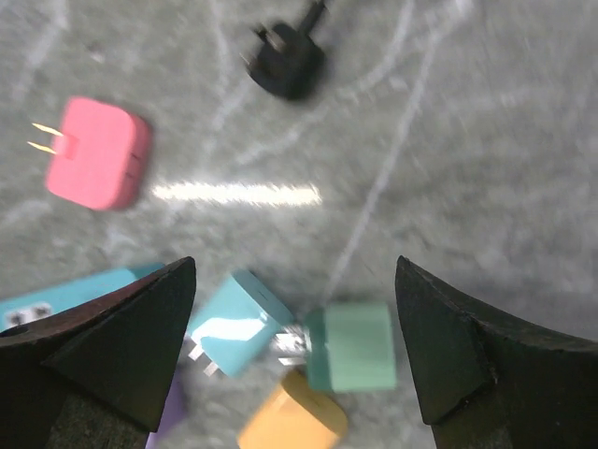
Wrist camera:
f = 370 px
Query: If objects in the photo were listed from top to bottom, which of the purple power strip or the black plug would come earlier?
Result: the black plug
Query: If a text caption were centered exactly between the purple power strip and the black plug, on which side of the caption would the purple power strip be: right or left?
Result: left
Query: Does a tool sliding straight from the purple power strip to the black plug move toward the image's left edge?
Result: no
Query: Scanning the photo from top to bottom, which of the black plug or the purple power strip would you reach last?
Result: the purple power strip
